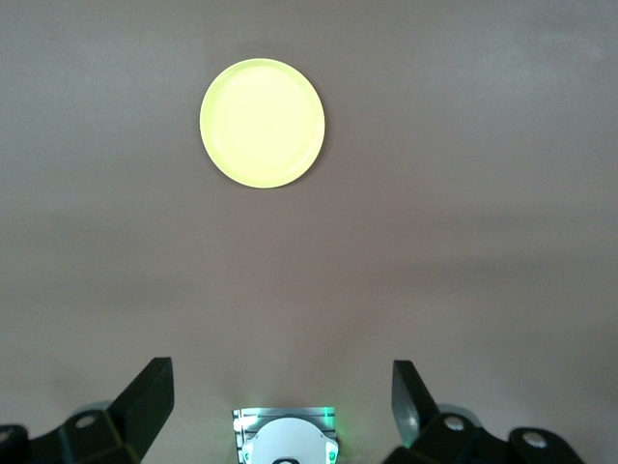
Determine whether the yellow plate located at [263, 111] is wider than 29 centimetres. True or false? False.
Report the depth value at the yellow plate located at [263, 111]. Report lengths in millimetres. Roughly 561 millimetres.
